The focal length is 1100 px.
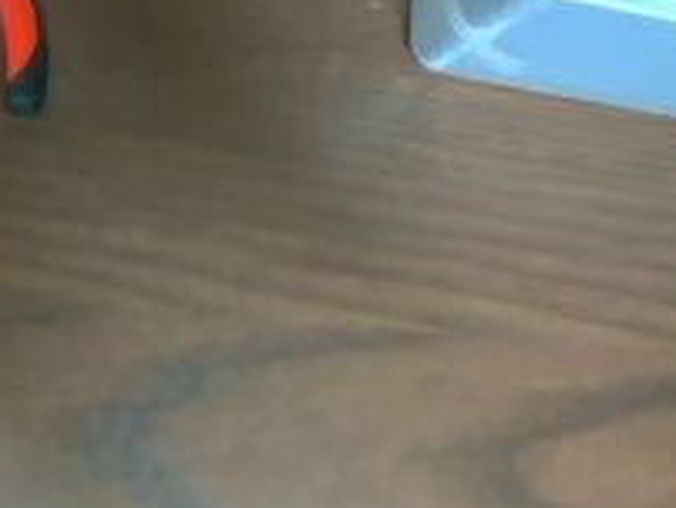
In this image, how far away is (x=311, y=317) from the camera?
1.043 ft

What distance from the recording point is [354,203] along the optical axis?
0.327m

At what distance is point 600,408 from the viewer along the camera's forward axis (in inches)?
13.45

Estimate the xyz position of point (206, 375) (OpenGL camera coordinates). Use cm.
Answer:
(-3.8, -3.4, -30.6)

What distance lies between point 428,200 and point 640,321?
7.4 centimetres

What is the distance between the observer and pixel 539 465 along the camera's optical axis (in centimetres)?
33.3

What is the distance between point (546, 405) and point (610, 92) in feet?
0.307

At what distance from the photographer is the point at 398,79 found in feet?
1.108

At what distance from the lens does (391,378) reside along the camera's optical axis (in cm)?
32.3

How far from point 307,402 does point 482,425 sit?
5.3 cm

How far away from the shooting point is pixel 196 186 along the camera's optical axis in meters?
0.313

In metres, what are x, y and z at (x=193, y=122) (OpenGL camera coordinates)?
(-0.043, 0.038, -0.316)

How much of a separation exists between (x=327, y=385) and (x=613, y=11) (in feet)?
0.414

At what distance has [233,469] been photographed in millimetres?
304

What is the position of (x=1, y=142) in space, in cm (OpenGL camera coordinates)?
(-9.5, 3.1, -29.7)

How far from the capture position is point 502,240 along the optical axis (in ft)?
1.115
